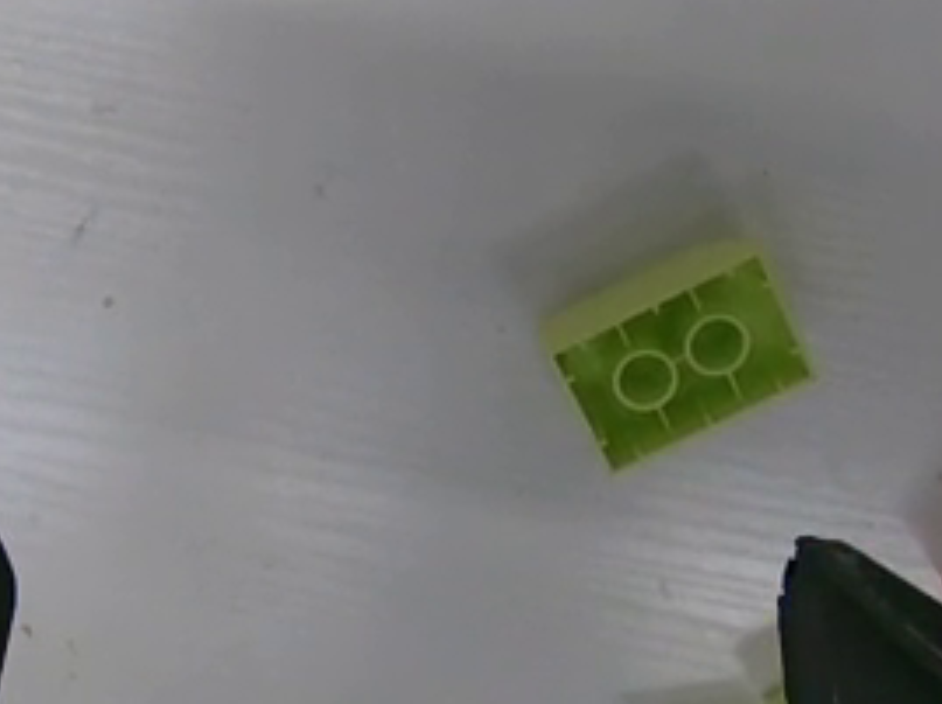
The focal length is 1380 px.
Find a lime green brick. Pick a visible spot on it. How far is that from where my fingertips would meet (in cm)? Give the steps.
Where the fingertips would meet: pixel (371, 566), depth ≈ 14.9 cm
Lime green brick: pixel (681, 348), depth ≈ 27.9 cm
Forward = object depth - fingertip depth = 27.9 - 14.9 = 13.0 cm
Right of the fingertips ≈ 5.7 cm
Down from the fingertips ≈ -3.0 cm
Total distance = sqrt(forward^2 + right^2 + down^2) = sqrt(13.0^2 + 5.7^2 + (-3.0)^2) = 14.5 cm
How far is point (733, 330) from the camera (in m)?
0.279
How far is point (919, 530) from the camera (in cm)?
31.8
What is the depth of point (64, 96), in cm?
27.6
